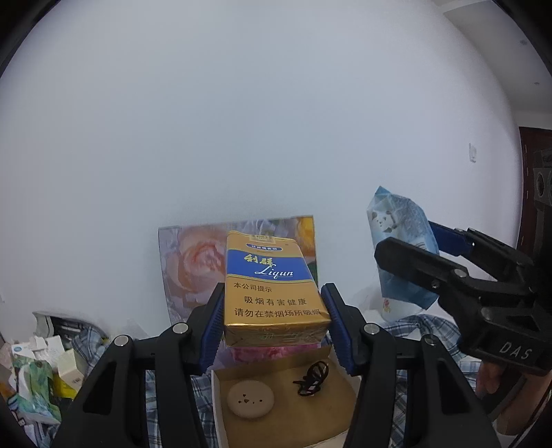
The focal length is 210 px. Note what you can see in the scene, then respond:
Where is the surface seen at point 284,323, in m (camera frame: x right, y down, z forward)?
(0.004, 0.042, 0.091)

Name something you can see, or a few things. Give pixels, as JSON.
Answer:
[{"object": "open cardboard box", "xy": [345, 414]}]

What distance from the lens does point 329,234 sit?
48.6cm

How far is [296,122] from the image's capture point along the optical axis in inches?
16.06

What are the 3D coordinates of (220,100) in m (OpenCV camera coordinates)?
(-0.110, -0.264, 0.355)

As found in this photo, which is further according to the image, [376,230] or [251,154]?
[251,154]

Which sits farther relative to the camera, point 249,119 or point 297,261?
point 249,119

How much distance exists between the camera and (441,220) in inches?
24.25

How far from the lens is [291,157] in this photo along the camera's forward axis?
421mm

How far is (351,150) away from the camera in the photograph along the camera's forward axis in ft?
1.499

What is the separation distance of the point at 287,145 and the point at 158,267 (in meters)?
0.368

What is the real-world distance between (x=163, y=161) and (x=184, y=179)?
0.058 meters

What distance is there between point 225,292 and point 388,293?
86mm

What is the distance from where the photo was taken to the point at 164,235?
354mm

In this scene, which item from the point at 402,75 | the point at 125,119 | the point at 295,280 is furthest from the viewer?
the point at 402,75

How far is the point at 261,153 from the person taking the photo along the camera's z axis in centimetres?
40.2

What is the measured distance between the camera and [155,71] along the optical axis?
0.294 meters

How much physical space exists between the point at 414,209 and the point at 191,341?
135 millimetres
